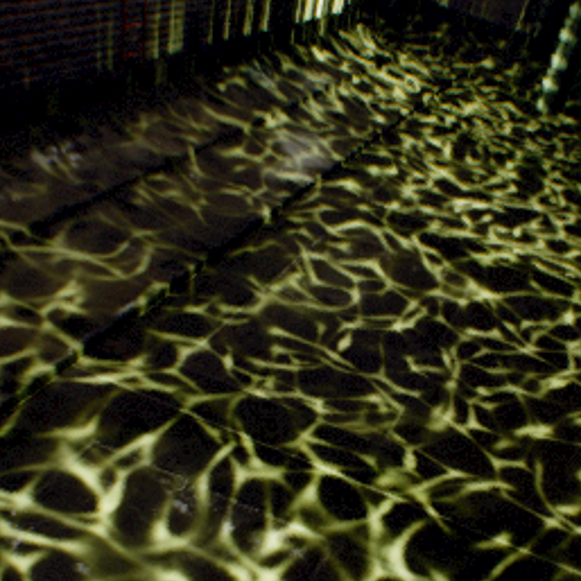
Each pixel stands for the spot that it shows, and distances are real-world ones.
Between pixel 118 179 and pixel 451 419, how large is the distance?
4.39 metres

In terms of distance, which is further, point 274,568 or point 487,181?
point 487,181

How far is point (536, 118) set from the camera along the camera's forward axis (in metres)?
17.3

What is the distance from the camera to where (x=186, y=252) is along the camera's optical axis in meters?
7.83

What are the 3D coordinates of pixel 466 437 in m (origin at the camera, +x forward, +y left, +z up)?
(6.36, -1.61, -1.33)

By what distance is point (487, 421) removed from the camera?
6.64 metres

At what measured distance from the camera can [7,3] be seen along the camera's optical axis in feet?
26.0

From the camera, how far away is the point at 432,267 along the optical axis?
9137 millimetres

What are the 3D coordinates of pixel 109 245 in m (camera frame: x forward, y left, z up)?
(7.52, 1.72, 0.38)

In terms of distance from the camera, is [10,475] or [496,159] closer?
[10,475]

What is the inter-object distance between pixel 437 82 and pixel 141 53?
29.0 ft

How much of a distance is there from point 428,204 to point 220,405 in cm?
638

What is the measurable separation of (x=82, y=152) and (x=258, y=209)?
1992mm

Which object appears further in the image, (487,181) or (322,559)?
(487,181)

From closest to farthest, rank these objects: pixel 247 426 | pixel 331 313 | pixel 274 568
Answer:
pixel 274 568, pixel 247 426, pixel 331 313

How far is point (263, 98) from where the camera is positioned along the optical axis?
11.9m

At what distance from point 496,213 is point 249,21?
16.2 feet

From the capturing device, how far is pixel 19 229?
703cm

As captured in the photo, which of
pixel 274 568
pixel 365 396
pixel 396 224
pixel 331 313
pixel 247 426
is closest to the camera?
pixel 274 568

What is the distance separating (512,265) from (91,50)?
558cm

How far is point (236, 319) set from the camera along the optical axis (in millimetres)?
7230

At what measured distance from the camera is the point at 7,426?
17.4ft

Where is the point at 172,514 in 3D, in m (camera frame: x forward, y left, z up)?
(4.95, 0.82, -1.56)
